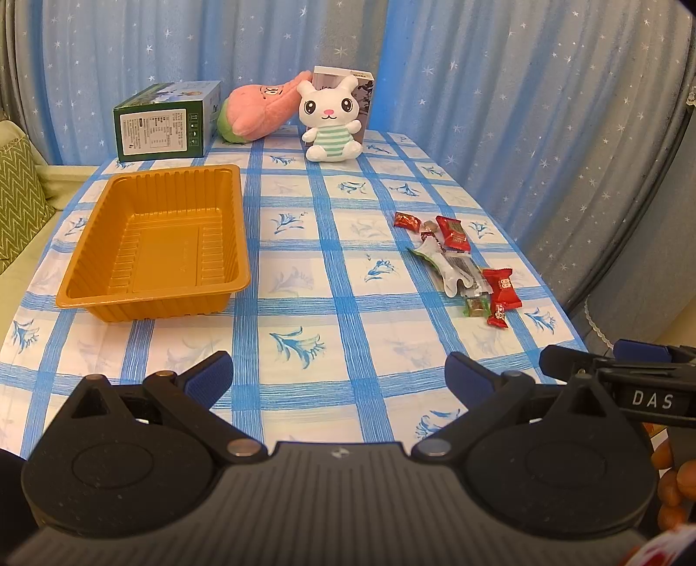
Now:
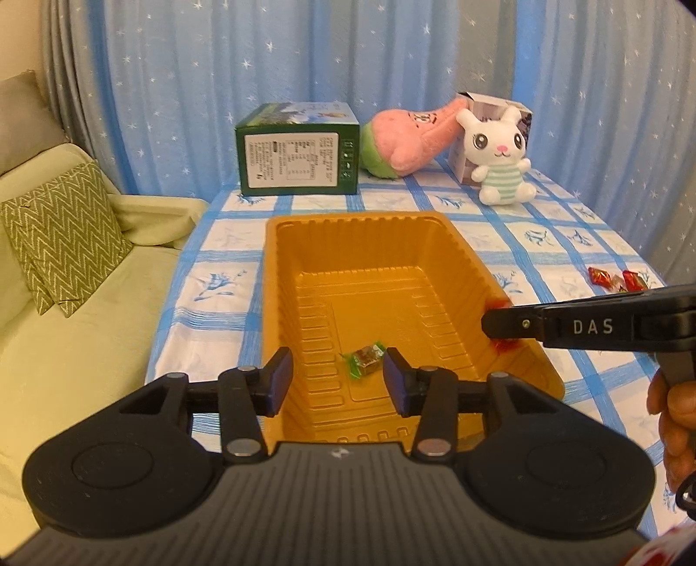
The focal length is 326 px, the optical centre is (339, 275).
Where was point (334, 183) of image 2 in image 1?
[184, 148]
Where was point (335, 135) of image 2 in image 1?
[184, 110]
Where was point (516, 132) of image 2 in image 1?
[347, 97]
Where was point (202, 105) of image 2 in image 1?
[114, 85]
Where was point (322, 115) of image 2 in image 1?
[182, 94]
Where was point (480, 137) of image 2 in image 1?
[309, 104]
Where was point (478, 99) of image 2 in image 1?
[320, 70]
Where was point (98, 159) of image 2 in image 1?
[29, 134]
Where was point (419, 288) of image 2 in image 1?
[212, 222]
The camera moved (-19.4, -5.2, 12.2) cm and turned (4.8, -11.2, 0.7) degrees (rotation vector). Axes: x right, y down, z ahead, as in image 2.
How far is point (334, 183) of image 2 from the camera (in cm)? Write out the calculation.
Match in image 1: (184, 148)
Lens distortion: too large to triangulate
Estimated depth ≈ 54.0 cm
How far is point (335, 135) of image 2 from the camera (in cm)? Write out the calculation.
Match in image 1: (184, 110)
Lens distortion: too large to triangulate
Estimated depth ≈ 49.1 cm
